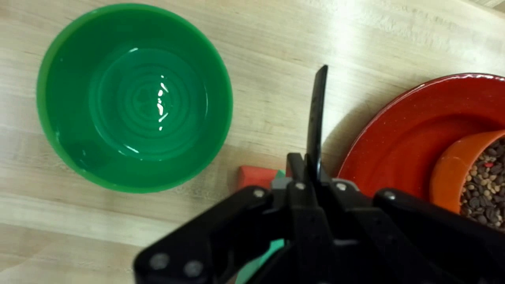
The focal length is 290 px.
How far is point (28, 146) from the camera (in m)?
0.23
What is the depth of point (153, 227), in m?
0.26
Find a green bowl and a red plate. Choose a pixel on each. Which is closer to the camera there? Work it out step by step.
Green bowl: at (136, 187), depth ~ 19.4 cm
Red plate: at (393, 122), depth ~ 25.0 cm
Depths: 19.4 < 25.0
Answer: green bowl
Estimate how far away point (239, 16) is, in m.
0.24
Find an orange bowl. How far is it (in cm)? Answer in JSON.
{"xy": [444, 185], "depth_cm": 25.0}
